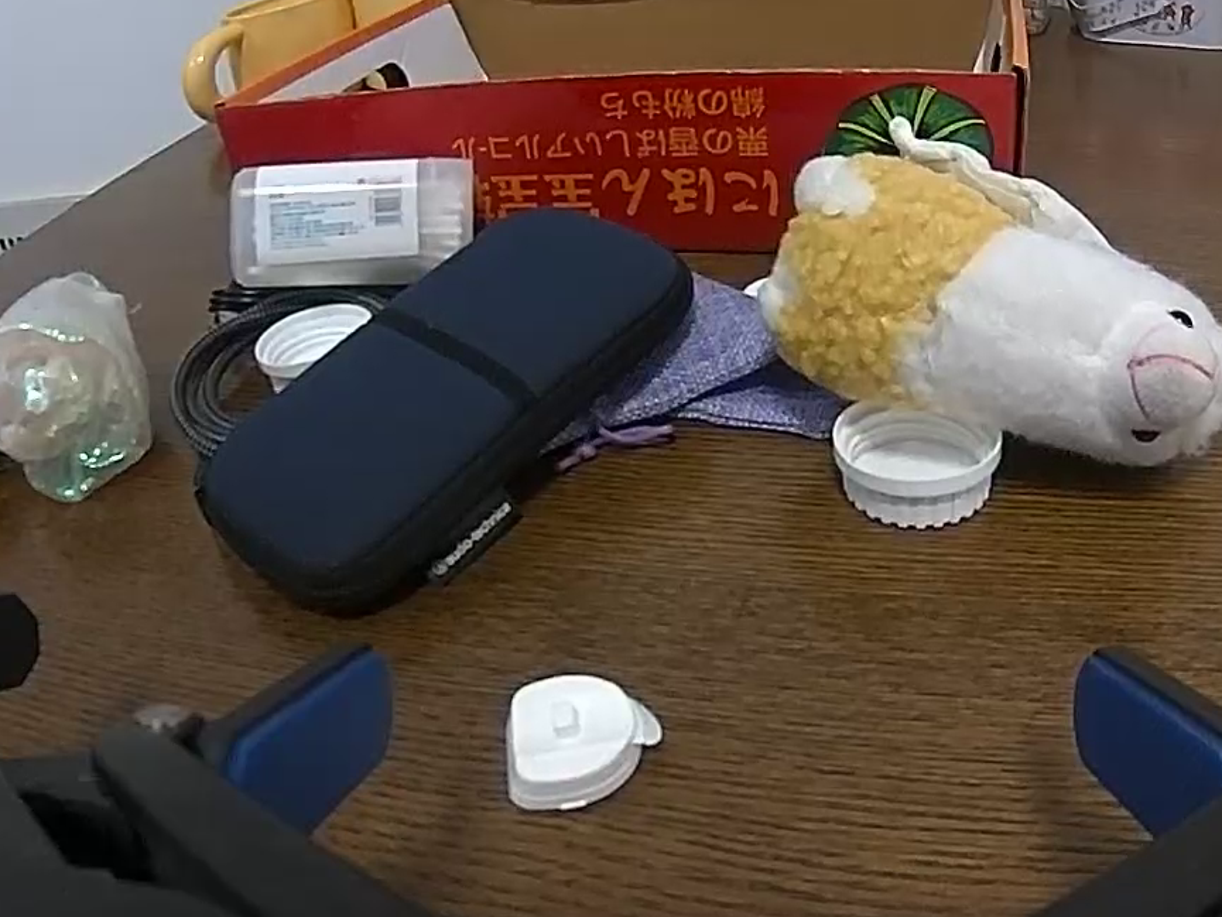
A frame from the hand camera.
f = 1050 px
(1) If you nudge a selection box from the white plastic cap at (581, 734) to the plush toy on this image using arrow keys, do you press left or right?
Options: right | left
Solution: right
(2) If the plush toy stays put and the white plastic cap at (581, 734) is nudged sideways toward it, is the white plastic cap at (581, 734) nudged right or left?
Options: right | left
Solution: right
